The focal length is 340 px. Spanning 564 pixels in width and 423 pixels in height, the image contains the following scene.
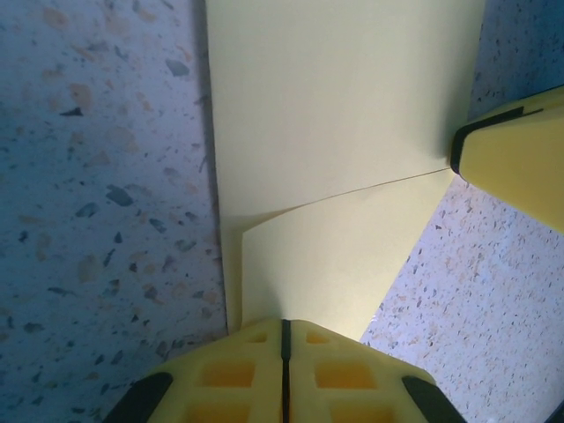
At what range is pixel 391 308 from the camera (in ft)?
0.405

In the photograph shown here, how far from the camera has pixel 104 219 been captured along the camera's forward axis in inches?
2.51

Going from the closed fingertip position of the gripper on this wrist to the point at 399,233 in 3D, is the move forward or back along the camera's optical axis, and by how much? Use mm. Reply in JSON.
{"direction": "forward", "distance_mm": 21}

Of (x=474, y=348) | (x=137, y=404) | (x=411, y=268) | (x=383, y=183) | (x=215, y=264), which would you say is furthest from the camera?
(x=474, y=348)

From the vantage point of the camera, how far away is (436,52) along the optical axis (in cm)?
10.3

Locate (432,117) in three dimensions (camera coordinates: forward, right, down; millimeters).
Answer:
(109, 48, -30)

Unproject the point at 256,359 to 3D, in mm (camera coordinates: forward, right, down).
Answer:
(68, -5, 30)

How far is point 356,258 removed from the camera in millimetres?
104

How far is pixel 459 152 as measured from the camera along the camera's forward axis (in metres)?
0.113

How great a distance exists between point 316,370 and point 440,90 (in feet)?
0.301

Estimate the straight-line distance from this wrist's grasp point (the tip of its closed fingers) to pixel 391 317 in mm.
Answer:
50

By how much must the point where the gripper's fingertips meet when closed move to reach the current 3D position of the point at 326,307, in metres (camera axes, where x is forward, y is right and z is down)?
(0.009, 0.012, -0.005)

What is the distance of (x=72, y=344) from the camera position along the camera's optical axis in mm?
66

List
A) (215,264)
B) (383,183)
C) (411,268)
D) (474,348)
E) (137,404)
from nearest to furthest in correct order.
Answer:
(137,404) → (215,264) → (383,183) → (411,268) → (474,348)

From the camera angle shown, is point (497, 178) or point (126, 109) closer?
point (126, 109)

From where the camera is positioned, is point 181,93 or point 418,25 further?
point 418,25

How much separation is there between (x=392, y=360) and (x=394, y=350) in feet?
0.235

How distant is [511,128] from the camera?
9.3cm

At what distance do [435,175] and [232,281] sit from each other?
79mm

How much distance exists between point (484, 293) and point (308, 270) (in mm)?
116

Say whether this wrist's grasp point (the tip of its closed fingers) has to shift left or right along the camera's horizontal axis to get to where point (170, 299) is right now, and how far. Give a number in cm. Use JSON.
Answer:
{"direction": "left", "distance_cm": 2.6}

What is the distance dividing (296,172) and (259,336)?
0.131 feet

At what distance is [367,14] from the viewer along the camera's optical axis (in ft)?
0.281

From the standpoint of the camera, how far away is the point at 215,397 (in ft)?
0.185

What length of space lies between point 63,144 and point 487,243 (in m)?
0.164

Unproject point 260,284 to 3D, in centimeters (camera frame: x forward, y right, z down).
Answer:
(8.7, -0.5, 1.9)

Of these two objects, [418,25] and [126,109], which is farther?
[418,25]
